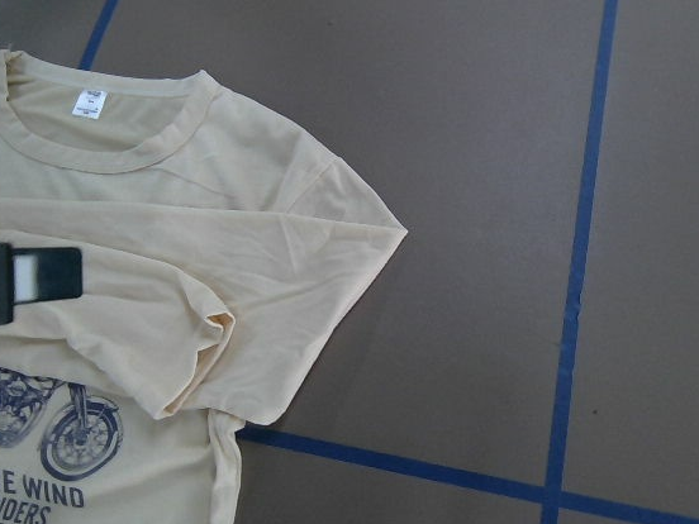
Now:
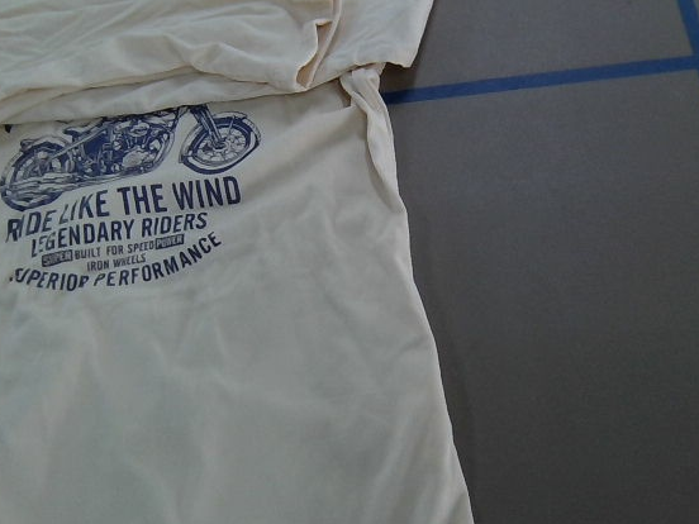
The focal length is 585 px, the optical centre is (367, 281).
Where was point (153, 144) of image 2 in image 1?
[24, 411]
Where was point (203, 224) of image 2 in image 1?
[42, 523]
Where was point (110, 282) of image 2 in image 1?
out of view
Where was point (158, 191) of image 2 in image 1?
[10, 477]
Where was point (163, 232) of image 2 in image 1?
[5, 518]
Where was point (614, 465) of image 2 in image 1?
out of view
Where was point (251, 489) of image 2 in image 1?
out of view
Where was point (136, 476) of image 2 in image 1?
out of view
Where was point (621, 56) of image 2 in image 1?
[477, 464]
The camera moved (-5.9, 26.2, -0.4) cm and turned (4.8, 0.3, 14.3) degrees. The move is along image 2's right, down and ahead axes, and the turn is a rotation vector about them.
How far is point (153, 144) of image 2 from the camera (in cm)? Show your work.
In image 1: (24, 411)
Lens distortion: small
Without the rotation = (24, 411) rotated by (-4.8, -0.3, -14.3) degrees = (60, 548)
Parallax in y = 548 − 144 = 404 px
Pixels from centre = 548 − 281 = 267 px
Depth = (focal length × move down − pixels from centre × move ahead) / parallax = (585 × 26.2 − 267 × (-0.4)) / 404 = (15327 − (-106.8)) / 404 = 15433.8 / 404 = 38.2 cm
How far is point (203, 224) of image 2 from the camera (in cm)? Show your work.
In image 1: (42, 523)
Lens distortion: small
Without the rotation = (42, 523) rotated by (-4.8, -0.3, -14.3) degrees = (103, 661)
Parallax in y = 661 − 224 = 437 px
Pixels from centre = 661 − 281 = 380 px
Depth = (focal length × move down − pixels from centre × move ahead) / parallax = (585 × 26.2 − 380 × (-0.4)) / 437 = (15327 − (-152)) / 437 = 15479 / 437 = 35.4 cm
